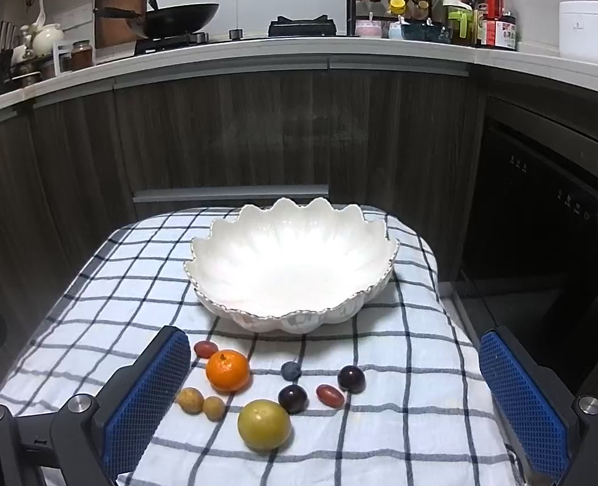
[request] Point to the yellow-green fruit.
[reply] <264, 424>
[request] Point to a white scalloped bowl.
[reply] <292, 267>
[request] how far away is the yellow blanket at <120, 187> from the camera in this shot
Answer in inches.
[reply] yellow blanket not visible
